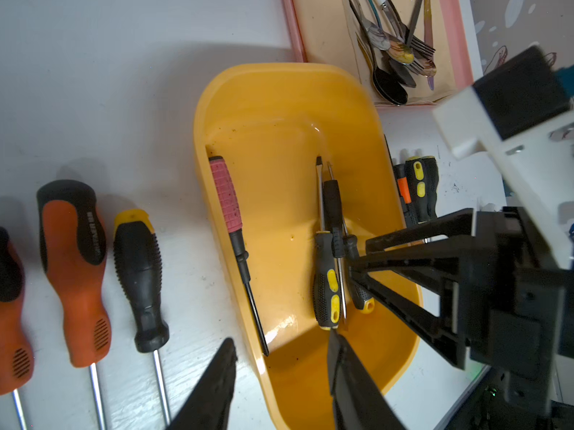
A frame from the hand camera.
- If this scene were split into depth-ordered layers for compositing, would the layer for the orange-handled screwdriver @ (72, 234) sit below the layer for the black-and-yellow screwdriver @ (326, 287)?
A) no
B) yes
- A
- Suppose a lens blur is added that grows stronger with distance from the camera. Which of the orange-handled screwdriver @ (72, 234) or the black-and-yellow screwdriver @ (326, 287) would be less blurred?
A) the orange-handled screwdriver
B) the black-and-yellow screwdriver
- A
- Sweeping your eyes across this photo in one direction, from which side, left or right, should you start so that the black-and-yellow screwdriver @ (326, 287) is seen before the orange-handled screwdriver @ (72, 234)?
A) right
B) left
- A
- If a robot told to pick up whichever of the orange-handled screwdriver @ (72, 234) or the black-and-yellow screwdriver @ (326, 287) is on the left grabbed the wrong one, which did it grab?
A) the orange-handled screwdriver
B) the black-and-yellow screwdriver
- B
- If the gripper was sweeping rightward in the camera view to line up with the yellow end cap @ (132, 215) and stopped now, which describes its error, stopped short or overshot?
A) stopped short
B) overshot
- B
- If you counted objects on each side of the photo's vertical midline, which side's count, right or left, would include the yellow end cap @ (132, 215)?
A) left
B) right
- A
